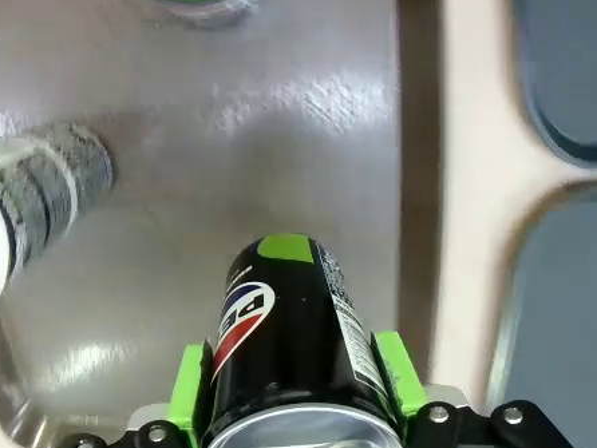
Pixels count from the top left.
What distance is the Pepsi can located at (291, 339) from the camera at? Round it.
Maybe 12 centimetres.
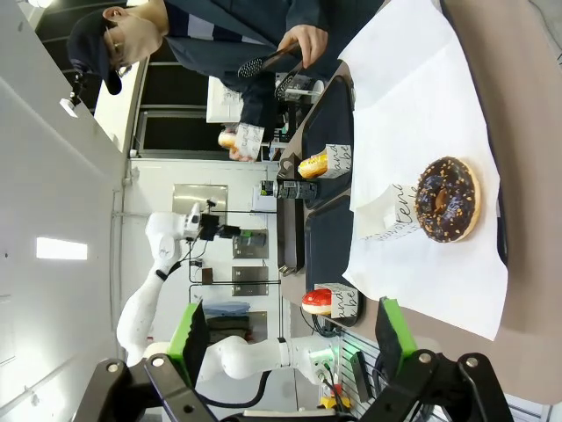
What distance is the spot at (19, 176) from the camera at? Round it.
Maybe 198 centimetres.
